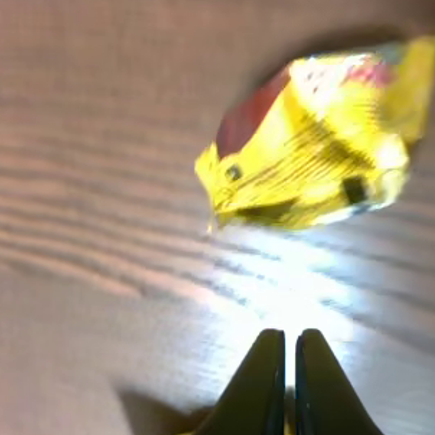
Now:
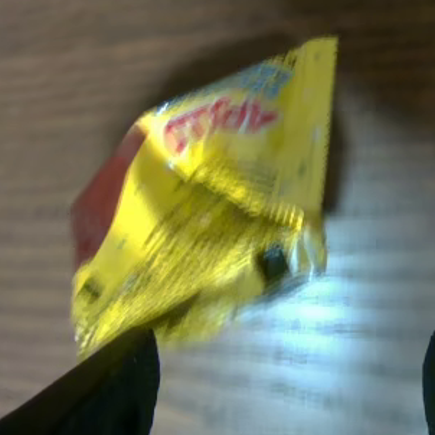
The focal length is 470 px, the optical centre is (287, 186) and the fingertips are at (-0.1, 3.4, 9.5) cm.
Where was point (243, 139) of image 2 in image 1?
[368, 91]
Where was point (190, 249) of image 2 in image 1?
[308, 162]
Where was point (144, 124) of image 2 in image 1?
[292, 69]
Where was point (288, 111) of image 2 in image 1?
[402, 81]
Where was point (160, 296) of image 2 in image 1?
[281, 187]
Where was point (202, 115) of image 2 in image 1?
[337, 72]
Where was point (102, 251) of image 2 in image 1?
[248, 147]
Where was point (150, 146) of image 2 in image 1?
[293, 85]
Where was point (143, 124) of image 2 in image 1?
[291, 68]
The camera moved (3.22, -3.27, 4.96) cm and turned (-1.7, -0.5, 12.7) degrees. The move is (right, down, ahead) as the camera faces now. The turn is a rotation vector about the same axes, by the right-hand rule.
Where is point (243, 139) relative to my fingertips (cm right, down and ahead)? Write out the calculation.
In image 1: (368, 91)
Lens distortion: small
With the camera's turn undone = (368, 91) rotated by (1.7, 0.5, -12.7) degrees = (348, 60)
Shift in x = 348 - 243 = 105 px
Pixels from centre = 348 - 287 = 61 px
Depth = (focal length * move right - pixels from centre * move ahead) / shift = (470 * 3.22 - 61 * 4.96) / 105 = (1513.4 - 302.56) / 105 = 1210.84 / 105 = 11.5 cm
Right of the camera = (x - centre x) * depth / focal length = (243 - 287) * 11.5 / 470 = -1.1 cm
Down from the camera = (y - centre y) * depth / focal length = (139 - 186) * 11.5 / 470 = -1.1 cm
Offset = (right, down, depth) - fingertips = (-1.1, -1.1, 11.5) - (-0.1, 3.4, 9.5) = (-1.0, -4.5, 2.0) cm
Between the fingers? no
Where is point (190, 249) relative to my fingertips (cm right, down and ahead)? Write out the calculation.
In image 1: (308, 162)
Lens distortion: small
With the camera's turn undone = (308, 162) rotated by (1.7, 0.5, -12.7) degrees = (305, 144)
Shift in x = 305 - 190 = 115 px
Pixels from centre = 305 - 287 = 18 px
Depth = (focal length * move right - pixels from centre * move ahead) / shift = (470 * 3.22 - 18 * 4.96) / 115 = (1513.4 - 89.28) / 115 = 1424.12 / 115 = 12.4 cm
Right of the camera = (x - centre x) * depth / focal length = (190 - 287) * 12.4 / 470 = -2.6 cm
Down from the camera = (y - centre y) * depth / focal length = (249 - 186) * 12.4 / 470 = 1.7 cm
Offset = (right, down, depth) - fingertips = (-2.6, 1.7, 12.4) - (-0.1, 3.4, 9.5) = (-2.5, -1.7, 2.9) cm
Between the fingers? no
